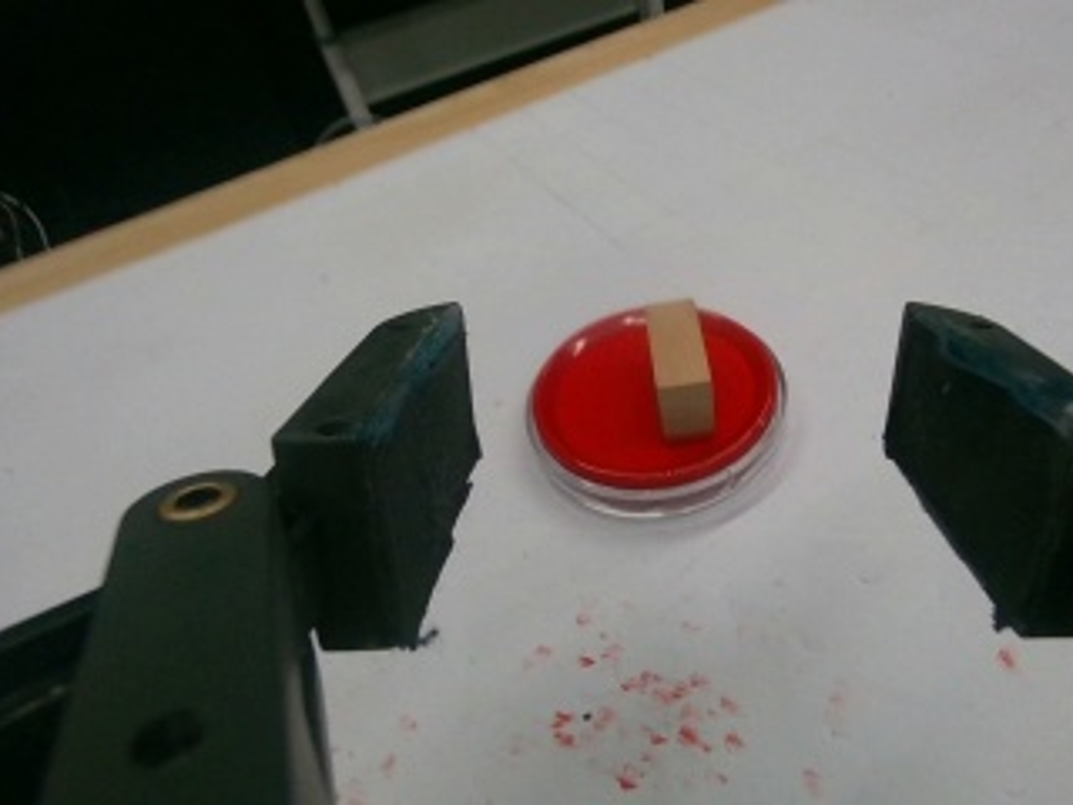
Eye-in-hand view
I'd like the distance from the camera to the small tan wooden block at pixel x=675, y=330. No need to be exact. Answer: The depth is 21 centimeters.
